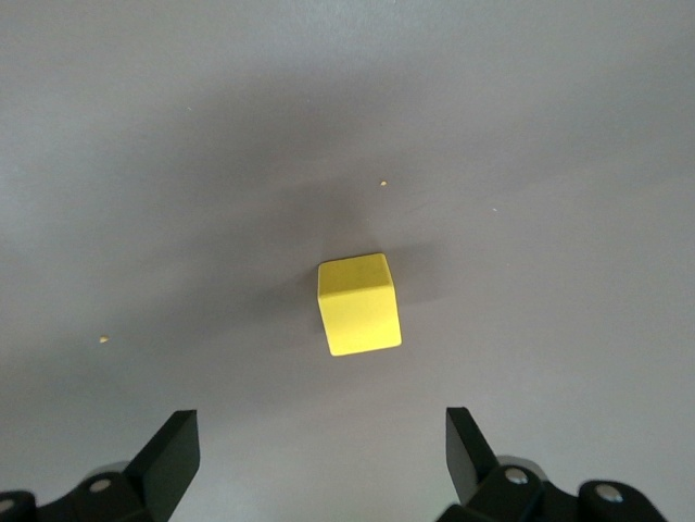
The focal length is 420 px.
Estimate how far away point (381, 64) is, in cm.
25.3
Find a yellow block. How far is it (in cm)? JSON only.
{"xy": [358, 305], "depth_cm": 26.9}
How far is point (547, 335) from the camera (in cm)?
34.9
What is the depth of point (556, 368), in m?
0.37
